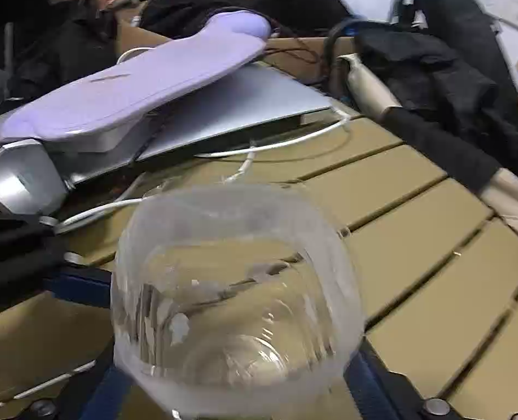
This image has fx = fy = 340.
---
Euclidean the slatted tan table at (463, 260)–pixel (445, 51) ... 358 mm
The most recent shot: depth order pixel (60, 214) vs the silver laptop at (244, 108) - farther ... the silver laptop at (244, 108)
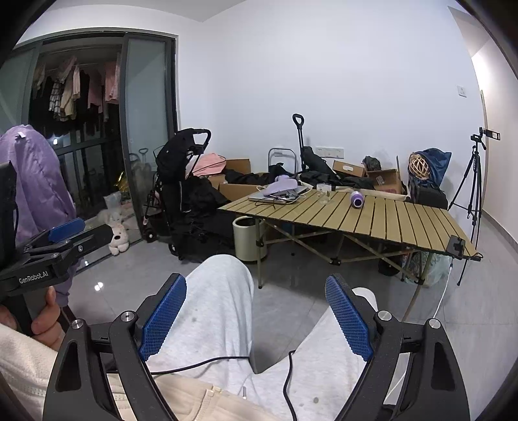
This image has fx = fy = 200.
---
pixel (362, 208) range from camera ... 839 mm
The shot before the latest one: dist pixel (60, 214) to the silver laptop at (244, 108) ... 175 mm
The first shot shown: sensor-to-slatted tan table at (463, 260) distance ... 207 mm
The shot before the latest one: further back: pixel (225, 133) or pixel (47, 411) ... pixel (225, 133)
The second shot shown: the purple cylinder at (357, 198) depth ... 834 mm
